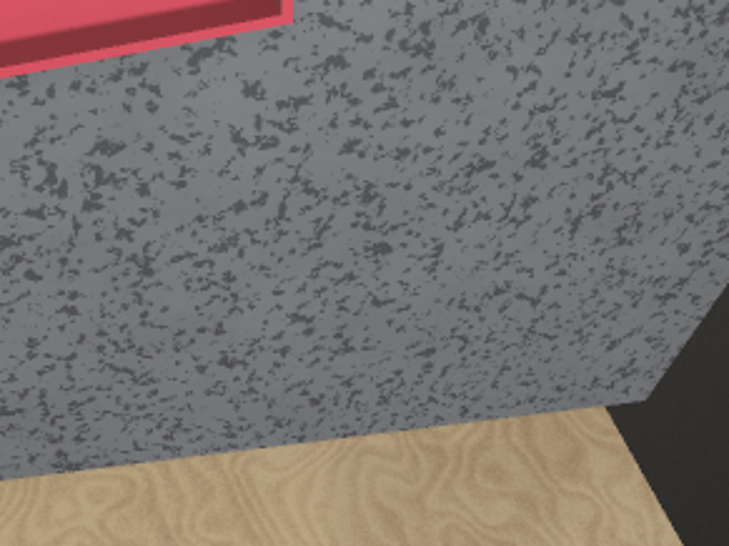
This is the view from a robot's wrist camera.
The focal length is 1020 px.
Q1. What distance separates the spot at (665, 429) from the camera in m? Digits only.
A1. 2.749

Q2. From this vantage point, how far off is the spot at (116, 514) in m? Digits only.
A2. 0.708

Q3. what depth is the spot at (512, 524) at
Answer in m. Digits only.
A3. 0.782

